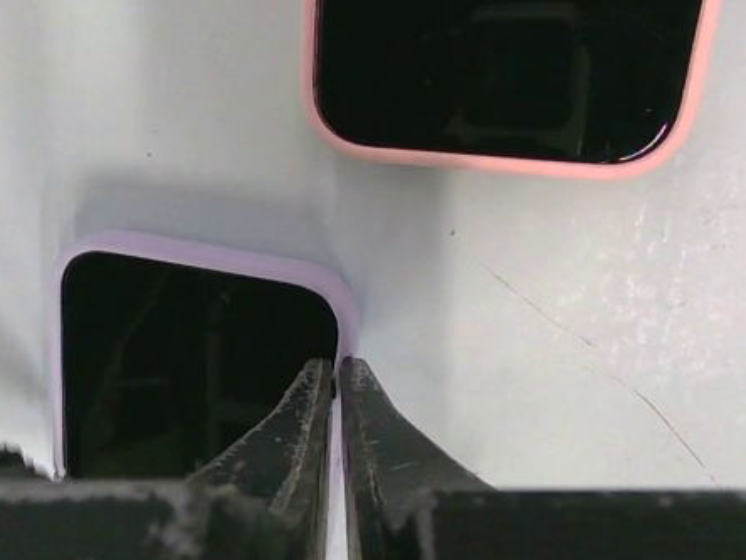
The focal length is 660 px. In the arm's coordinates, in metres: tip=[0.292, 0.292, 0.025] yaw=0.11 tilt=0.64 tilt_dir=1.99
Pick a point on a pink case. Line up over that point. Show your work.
Pink case: at (696, 59)
Spot straight below the gripper: (337, 350)
Error right in the image ≈ 0.070 m
Error up in the image ≈ 0.065 m
Image right, in the arm's axes = (cos(yaw), sin(yaw)) = (cos(0.11), sin(0.11)) = (0.994, 0.110)
Image up, in the arm's axes = (-sin(yaw), cos(yaw)) = (-0.110, 0.994)
Move = error right × image right + error up × image up = 0.070 × (0.994, 0.110) + 0.065 × (-0.110, 0.994) = (0.062, 0.072) m
New position = tip + move = (0.292, 0.292) + (0.062, 0.072) = (0.354, 0.364) m
Distance to move = √(0.062² + 0.072²) = 0.095 m
Already lined up (within 0.02 m)? 0.095 ≥ 0.02, so no
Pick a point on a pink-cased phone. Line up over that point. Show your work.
Pink-cased phone: at (494, 34)
Spot straight below the gripper: (337, 350)
Error right in the image ≈ 0.033 m
Error up in the image ≈ 0.070 m
Image right, in the arm's axes = (cos(yaw), sin(yaw)) = (cos(0.11), sin(0.11)) = (0.994, 0.110)
Image up, in the arm's axes = (-sin(yaw), cos(yaw)) = (-0.110, 0.994)
Move = error right × image right + error up × image up = 0.033 × (0.994, 0.110) + 0.070 × (-0.110, 0.994) = (0.025, 0.073) m
New position = tip + move = (0.292, 0.292) + (0.025, 0.073) = (0.317, 0.365) m
Distance to move = √(0.025² + 0.073²) = 0.077 m
Already lined up (within 0.02 m)? 0.077 ≥ 0.02, so no
